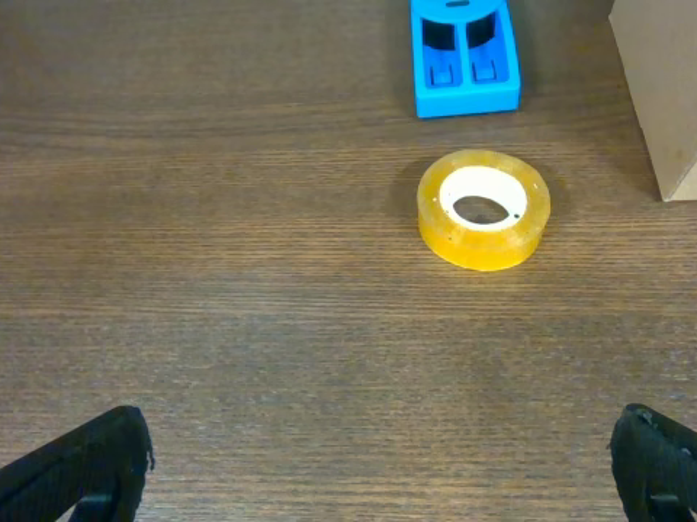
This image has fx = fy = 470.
Judging from the image, how far is pixel (598, 197) from pixel (215, 160)?
[A] 0.102 m
[B] 0.196 m

B

Am I right that the yellow tape roll seen at (484, 208) is closer to the camera than pixel (508, 398), or not?
[A] No
[B] Yes

A

Please estimate how far the yellow tape roll seen at (484, 208) lies from pixel (429, 125).
[A] 0.029 m
[B] 0.007 m
[C] 0.060 m
[D] 0.014 m

C

In this picture, how far from the camera is pixel (272, 489)?
[A] 0.399 m
[B] 0.177 m
[C] 0.266 m

B

depth of pixel (429, 125)
[A] 0.248 m
[B] 0.517 m
[C] 0.057 m
[D] 0.119 m

A

Pixel (272, 489) is how far from pixel (286, 245)?
[A] 0.105 m
[B] 0.196 m
[C] 0.056 m
[D] 0.368 m

A

Guess how far pixel (286, 245) is from the lens.
[A] 0.076 m
[B] 0.132 m
[C] 0.044 m
[D] 0.227 m

D

